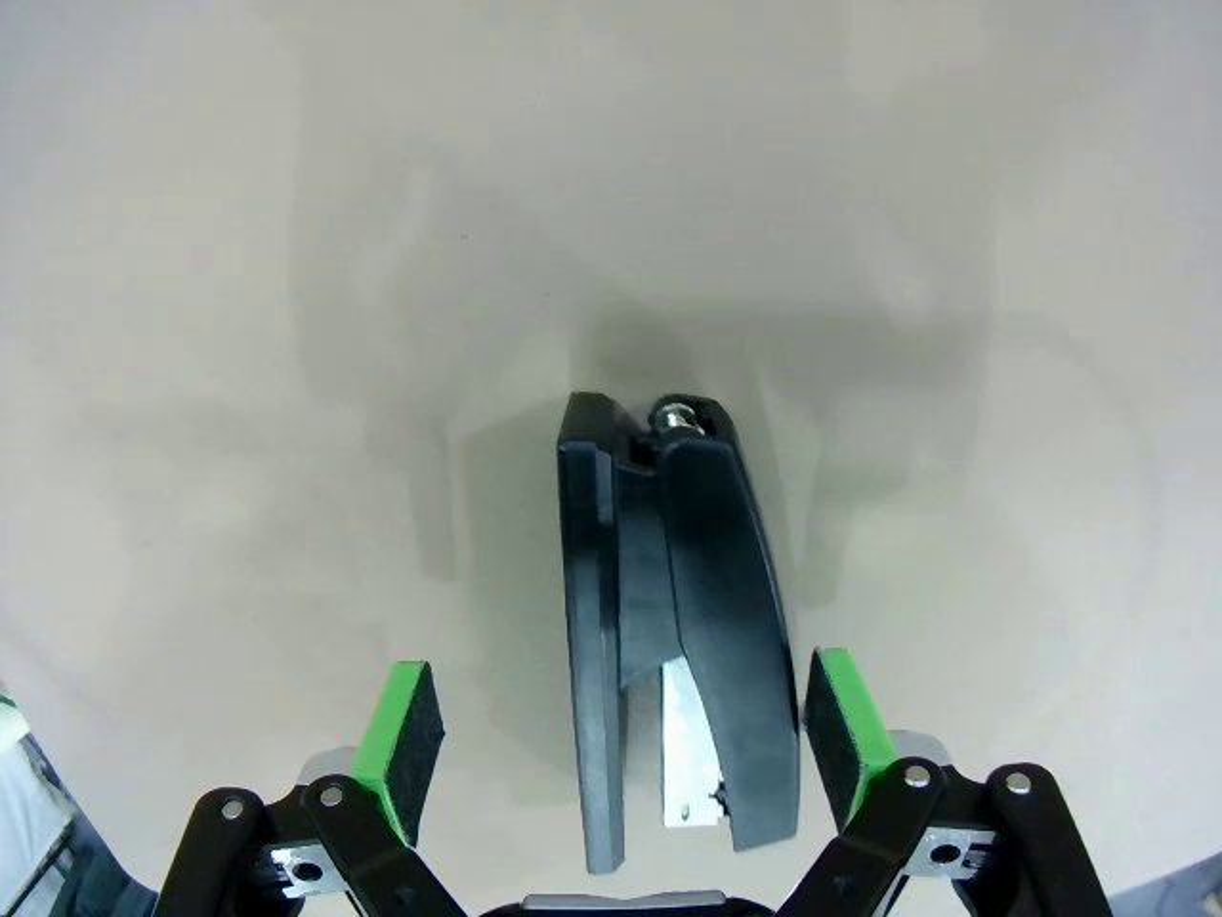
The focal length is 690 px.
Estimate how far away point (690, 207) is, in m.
0.131
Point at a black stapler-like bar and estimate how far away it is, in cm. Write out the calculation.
Position in the image: (673, 593)
Edge pixels: (569, 634), (784, 617)
Size in the image = √((784 - 569)² + (634 - 617)²) = 216 px
Real size ≈ 4.1 cm
Depth = focal length · real size / size in the image = 690 · 4.1 / 216 = 13.1 cm
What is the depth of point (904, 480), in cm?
14.7
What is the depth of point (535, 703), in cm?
17.8
